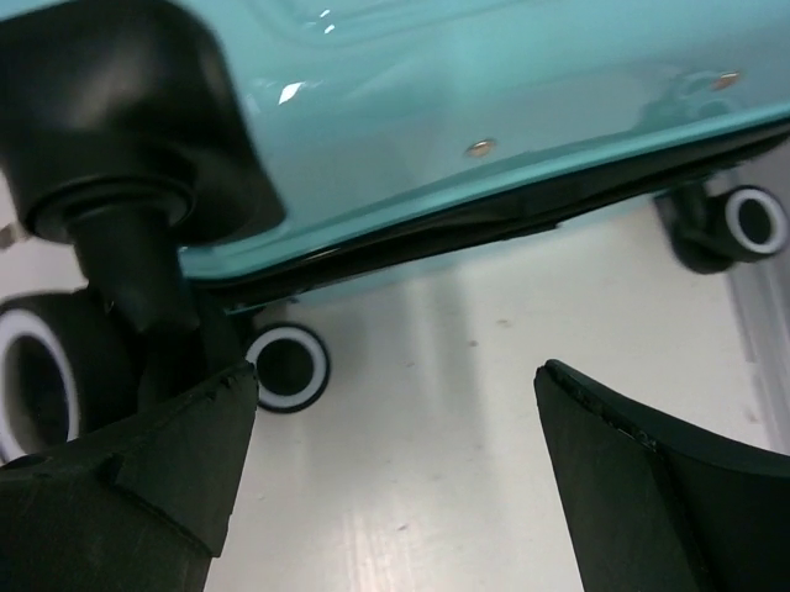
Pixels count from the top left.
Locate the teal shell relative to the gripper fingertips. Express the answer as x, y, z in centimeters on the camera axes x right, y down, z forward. (3.0, -8.3, -1.1)
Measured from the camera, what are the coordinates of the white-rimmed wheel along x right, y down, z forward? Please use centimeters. (-7.6, 4.9, 32.9)
